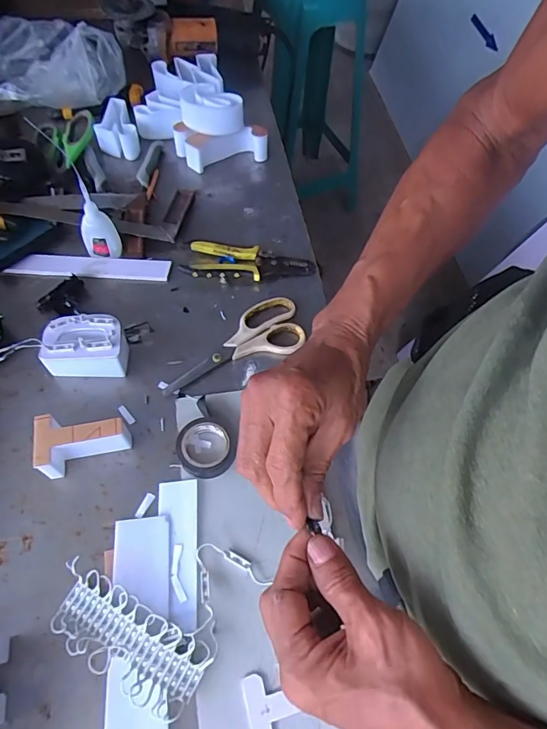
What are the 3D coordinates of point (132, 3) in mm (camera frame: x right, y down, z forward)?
(-229, -587, 758)

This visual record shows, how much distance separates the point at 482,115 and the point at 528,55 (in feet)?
0.213

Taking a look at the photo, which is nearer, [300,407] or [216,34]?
[300,407]

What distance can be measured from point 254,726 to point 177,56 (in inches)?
36.58

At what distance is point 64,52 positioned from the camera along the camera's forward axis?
692 mm

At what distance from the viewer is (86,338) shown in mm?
503

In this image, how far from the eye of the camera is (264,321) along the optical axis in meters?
0.570

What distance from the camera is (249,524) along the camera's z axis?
0.456 m

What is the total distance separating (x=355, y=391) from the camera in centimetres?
31.1

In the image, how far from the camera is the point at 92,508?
45.8 cm

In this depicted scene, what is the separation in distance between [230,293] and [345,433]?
1.141ft

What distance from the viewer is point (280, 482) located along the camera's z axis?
28.0 cm

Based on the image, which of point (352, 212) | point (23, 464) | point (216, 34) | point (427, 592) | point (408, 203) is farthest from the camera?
point (352, 212)

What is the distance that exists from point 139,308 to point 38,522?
265mm

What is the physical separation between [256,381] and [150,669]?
0.876 feet

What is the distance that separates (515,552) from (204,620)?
281mm

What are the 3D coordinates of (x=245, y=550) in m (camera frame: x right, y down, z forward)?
(-0.027, 0.176, 0.441)

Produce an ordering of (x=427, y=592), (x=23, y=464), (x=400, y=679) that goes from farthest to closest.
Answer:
(x=23, y=464)
(x=427, y=592)
(x=400, y=679)

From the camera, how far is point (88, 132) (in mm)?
697

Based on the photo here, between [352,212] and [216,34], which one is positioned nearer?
[216,34]

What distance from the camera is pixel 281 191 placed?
2.341 feet

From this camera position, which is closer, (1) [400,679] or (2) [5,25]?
(1) [400,679]

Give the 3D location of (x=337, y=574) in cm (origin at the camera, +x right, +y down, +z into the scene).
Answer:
(3.8, 12.4, 27.5)
